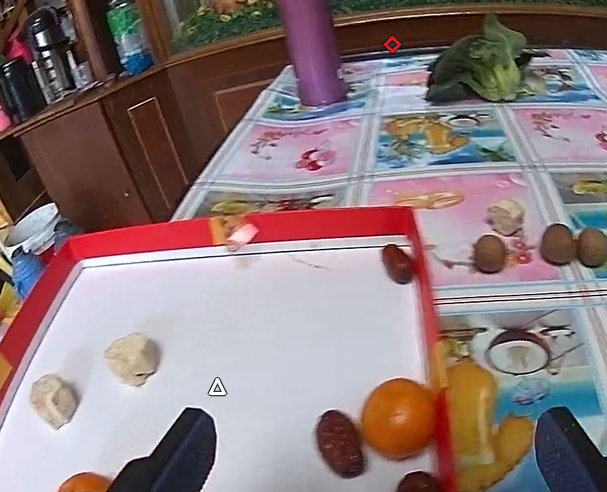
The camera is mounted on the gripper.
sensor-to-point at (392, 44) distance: 49 inches
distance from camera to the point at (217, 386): 9 inches
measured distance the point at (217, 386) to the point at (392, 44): 49 inches
